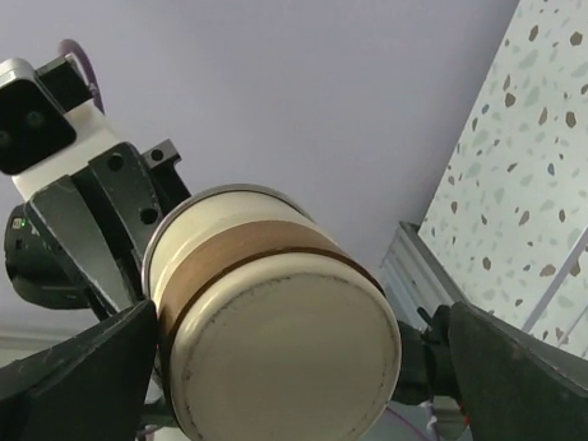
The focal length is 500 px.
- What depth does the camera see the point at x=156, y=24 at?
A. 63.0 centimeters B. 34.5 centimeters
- A
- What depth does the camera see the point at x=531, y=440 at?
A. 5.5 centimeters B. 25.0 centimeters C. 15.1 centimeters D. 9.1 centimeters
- D
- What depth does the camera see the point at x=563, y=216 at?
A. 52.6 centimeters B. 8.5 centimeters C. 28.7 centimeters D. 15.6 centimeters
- A
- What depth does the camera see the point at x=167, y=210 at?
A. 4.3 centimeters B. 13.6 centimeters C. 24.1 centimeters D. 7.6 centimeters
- C
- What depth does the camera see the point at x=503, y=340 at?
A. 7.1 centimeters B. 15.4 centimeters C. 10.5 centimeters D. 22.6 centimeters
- C
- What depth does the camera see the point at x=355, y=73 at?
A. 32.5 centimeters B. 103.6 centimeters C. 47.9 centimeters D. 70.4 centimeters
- D
